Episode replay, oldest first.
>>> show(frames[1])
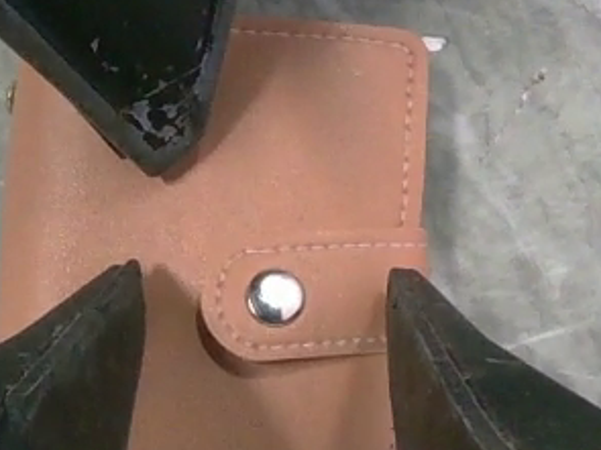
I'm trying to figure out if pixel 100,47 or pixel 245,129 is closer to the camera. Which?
pixel 100,47

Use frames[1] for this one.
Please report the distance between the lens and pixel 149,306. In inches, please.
5.9 inches

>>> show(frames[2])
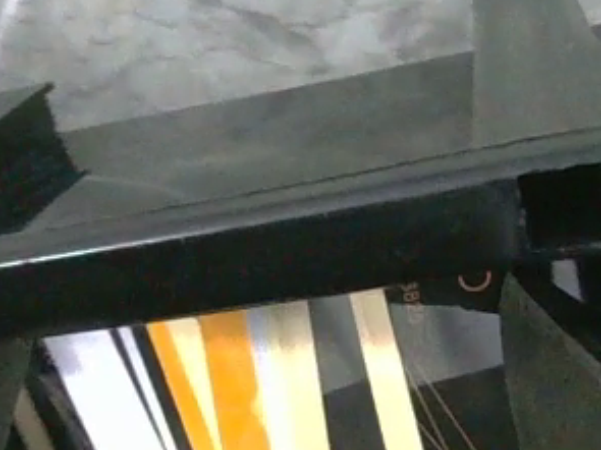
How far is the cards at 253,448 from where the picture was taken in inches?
7.1 inches

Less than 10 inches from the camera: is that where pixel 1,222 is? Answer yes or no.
yes

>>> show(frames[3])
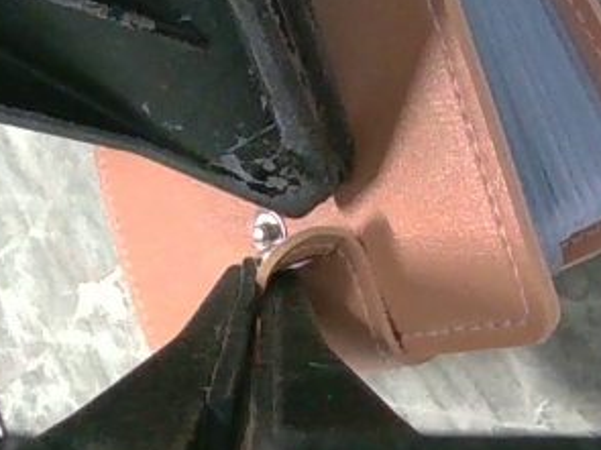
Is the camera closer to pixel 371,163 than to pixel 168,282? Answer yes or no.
yes

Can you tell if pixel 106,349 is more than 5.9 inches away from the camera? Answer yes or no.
yes

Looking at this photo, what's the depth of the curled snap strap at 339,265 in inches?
5.6 inches

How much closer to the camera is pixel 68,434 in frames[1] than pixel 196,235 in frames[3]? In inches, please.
2.8 inches

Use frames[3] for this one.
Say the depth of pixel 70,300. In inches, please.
11.4 inches

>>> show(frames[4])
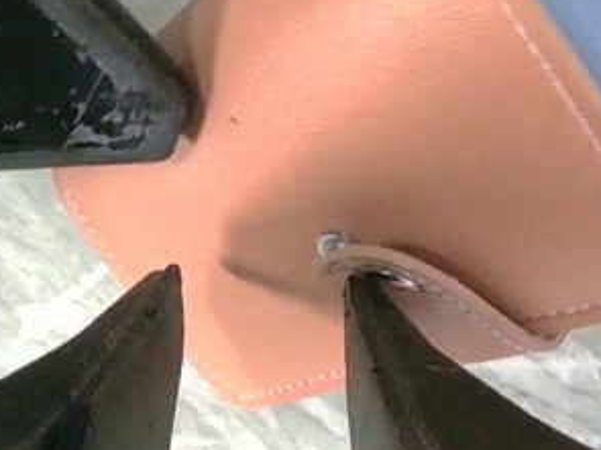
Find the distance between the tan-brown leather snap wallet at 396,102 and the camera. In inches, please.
4.9 inches

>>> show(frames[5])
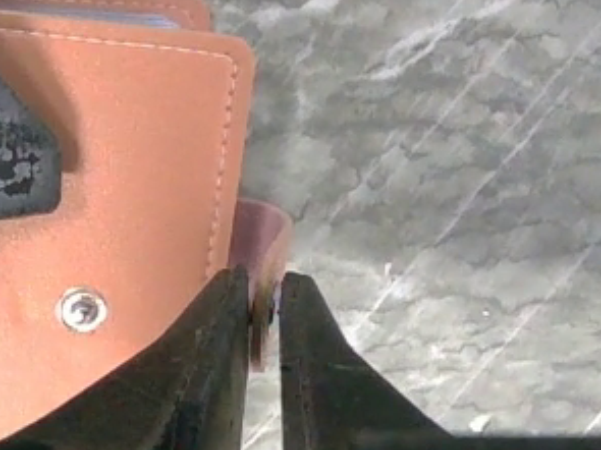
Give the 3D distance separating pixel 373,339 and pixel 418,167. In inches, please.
1.7 inches

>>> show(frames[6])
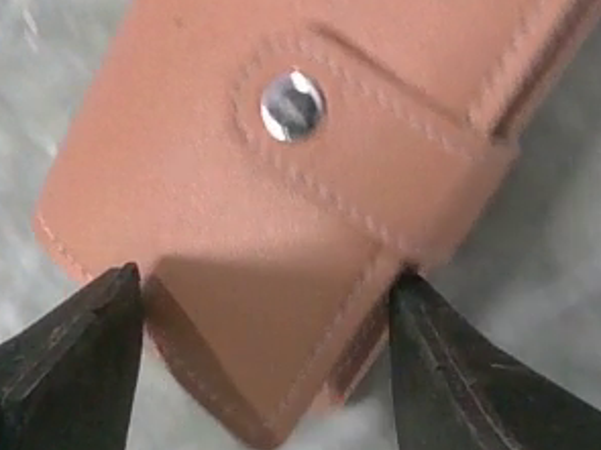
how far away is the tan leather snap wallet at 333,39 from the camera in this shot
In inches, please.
5.2 inches

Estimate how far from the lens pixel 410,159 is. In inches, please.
5.0 inches

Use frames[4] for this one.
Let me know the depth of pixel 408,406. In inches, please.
3.5 inches

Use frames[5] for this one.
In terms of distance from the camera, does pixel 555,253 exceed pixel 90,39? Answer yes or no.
yes

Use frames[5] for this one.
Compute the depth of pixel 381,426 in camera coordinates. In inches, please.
3.3 inches

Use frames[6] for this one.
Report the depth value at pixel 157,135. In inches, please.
5.8 inches

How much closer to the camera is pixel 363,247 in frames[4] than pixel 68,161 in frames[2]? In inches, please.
0.9 inches

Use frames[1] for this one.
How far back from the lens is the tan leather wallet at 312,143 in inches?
6.1 inches

